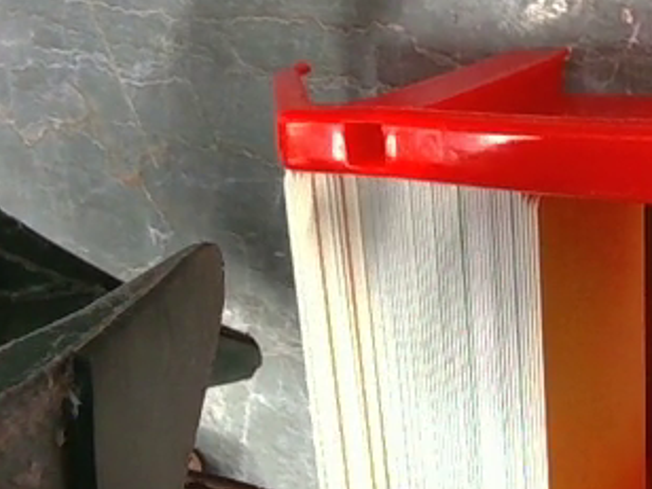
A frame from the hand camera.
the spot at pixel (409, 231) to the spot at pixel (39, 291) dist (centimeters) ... 11.1
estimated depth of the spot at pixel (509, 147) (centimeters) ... 11.4
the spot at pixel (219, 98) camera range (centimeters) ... 24.8
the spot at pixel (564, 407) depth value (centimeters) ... 15.5
